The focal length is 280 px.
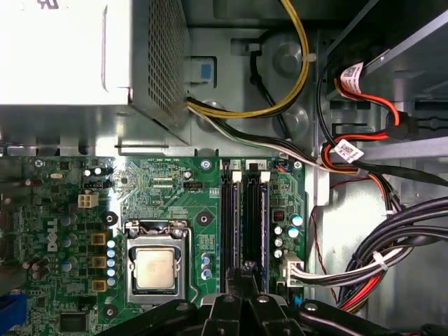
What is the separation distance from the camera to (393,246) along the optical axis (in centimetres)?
16.6

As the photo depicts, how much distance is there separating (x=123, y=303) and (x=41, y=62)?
19.9cm

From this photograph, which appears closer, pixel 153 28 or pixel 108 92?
pixel 108 92

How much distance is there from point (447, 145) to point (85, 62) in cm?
12.1

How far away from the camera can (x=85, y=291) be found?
0.219 meters

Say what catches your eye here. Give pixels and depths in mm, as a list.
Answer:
- motherboard (175,203): 219 mm

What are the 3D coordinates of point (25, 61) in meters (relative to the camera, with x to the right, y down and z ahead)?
(-0.056, -0.031, 0.077)

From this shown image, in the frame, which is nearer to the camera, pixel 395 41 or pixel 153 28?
pixel 153 28

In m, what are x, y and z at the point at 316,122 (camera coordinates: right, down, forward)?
(0.075, -0.039, 0.226)

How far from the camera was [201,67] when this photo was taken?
0.229 meters

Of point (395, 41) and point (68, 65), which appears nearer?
point (68, 65)

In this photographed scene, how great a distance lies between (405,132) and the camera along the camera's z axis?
0.464 ft

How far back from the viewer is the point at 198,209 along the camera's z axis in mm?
219

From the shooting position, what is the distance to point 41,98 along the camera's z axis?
0.078 metres

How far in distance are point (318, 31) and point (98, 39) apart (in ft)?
0.645

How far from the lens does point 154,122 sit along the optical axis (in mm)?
112

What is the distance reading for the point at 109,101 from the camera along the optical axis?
0.078 meters

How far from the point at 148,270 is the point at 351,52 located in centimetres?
20.5
